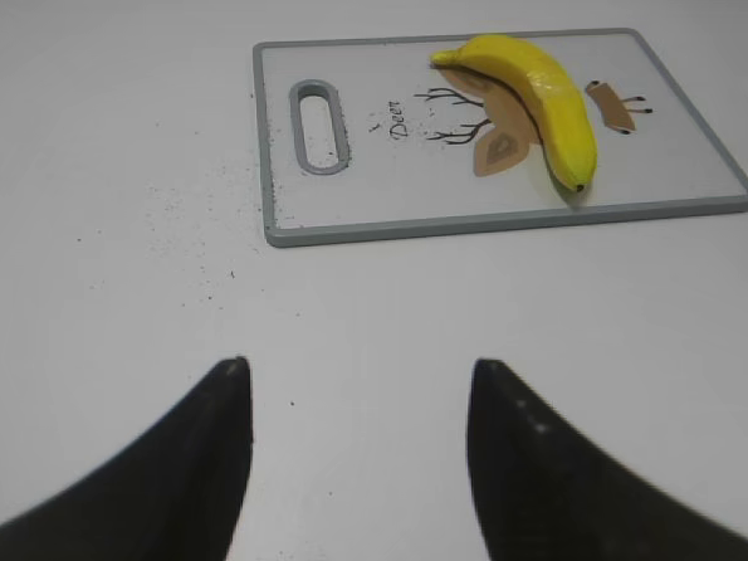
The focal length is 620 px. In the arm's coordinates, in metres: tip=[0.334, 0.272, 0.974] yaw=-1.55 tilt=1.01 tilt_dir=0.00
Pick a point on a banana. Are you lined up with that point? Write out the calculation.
Banana: pixel (512, 61)
Going straight down, the gripper lands: below the image
Error right in the image ≈ 0.131 m
Error up in the image ≈ 0.368 m
Image right, in the arm's axes = (cos(yaw), sin(yaw)) = (cos(-1.55), sin(-1.55)) = (0.021, -1.000)
Image up, in the arm's axes = (-sin(yaw), cos(yaw)) = (1.000, 0.021)
Move = error right × image right + error up × image up = 0.131 × (0.021, -1.000) + 0.368 × (1.000, 0.021) = (0.371, -0.123) m
New position = tip + move = (0.334, 0.272) + (0.371, -0.123) = (0.705, 0.149) m
Length of the move = √(0.371² + (-0.123)²) = 0.391 m
Lined up (within 0.02 m)? 0.391 ≥ 0.02, so no
